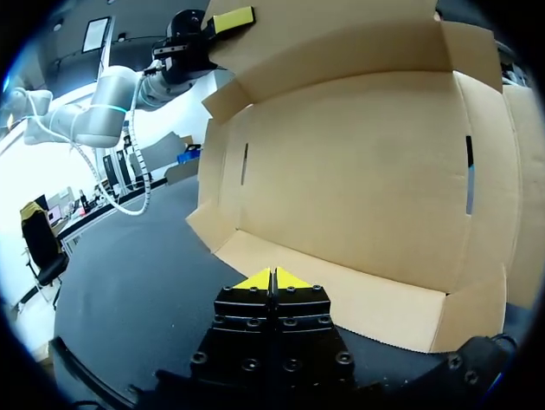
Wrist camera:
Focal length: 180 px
quick check: the surface at (283,161) or the surface at (195,107) closer to cam? Answer: the surface at (283,161)
Seen from the camera, which is farther off, the surface at (162,191) or the surface at (197,100)? Answer: the surface at (197,100)
I want to know how far the surface at (304,198) is from the camera. Round it. Answer: 6 inches
How far off is the surface at (358,156) from whoever took this picture? Round it. Answer: 4 inches
i need the depth for the surface at (326,205)
Round it. Answer: 5 inches
